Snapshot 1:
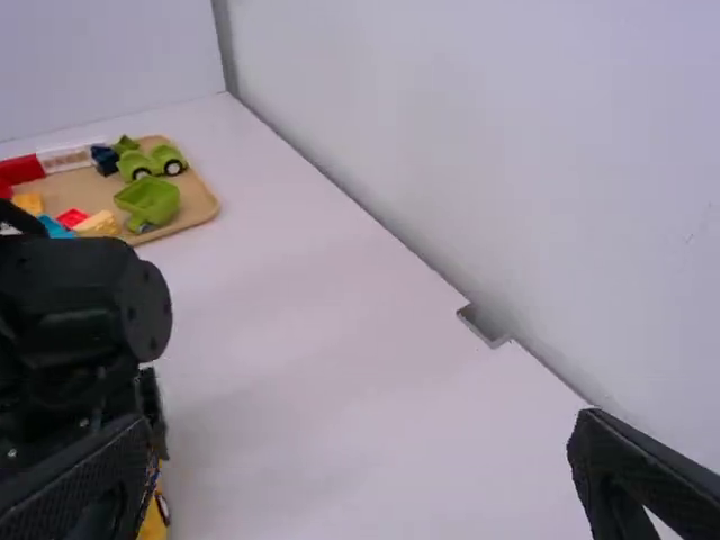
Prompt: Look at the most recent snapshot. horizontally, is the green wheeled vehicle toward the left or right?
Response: left

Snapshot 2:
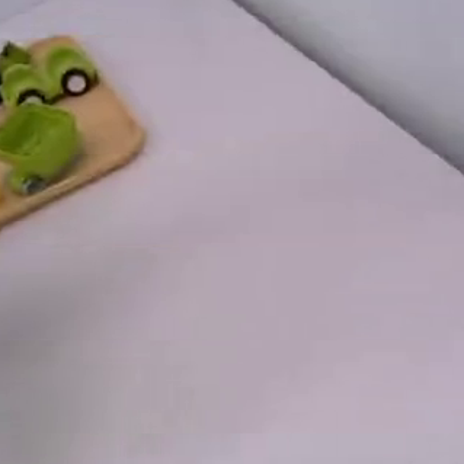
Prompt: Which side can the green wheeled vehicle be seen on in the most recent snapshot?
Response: left

